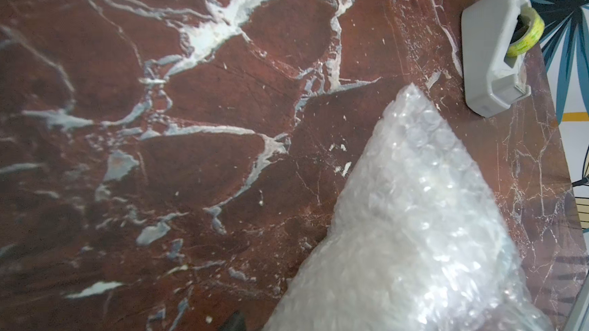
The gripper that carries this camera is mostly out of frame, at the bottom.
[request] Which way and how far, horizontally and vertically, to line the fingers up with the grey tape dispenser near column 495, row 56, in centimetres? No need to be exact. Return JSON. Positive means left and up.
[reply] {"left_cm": -18, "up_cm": 10}
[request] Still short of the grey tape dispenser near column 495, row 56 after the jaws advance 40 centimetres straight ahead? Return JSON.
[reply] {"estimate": false}
